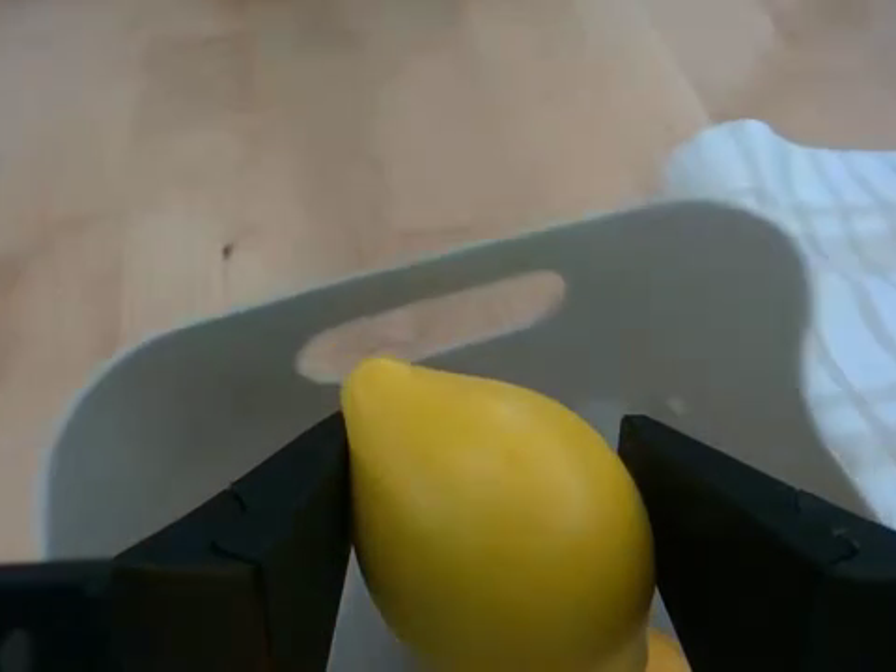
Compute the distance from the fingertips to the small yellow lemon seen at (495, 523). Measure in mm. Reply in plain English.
34 millimeters away.
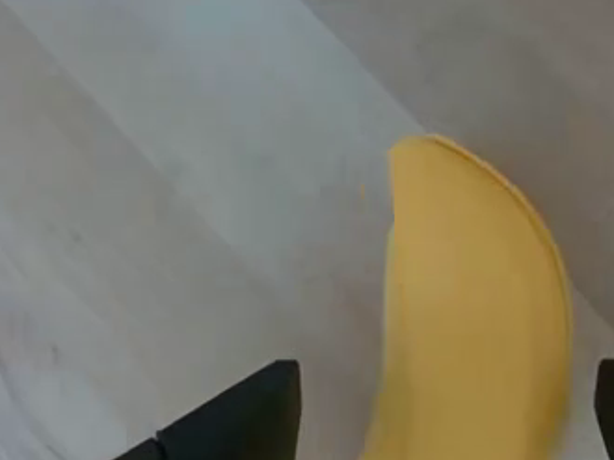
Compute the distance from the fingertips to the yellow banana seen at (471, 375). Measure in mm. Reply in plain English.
6 millimeters away.
